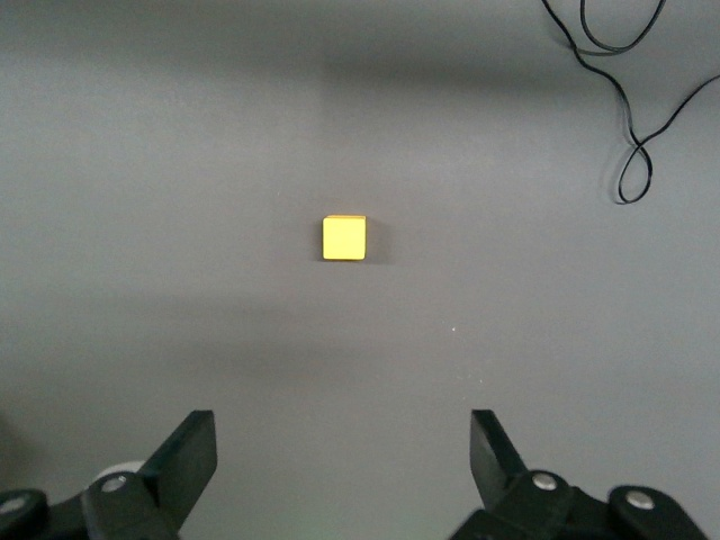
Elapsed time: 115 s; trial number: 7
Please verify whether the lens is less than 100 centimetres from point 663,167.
yep

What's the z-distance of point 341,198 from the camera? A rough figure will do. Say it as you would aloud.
fifty-seven centimetres

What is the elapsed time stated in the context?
115 s

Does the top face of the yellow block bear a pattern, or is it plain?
The top face of the yellow block is plain, with no visible pattern.

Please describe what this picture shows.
The picture shows a small yellow block on a plain grey surface, with black cabling at the upper right and two black gripper fingers at the bottom edge.

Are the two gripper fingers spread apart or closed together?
The two gripper fingers are spread apart.

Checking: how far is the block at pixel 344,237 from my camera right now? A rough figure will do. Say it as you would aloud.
fifty-three centimetres

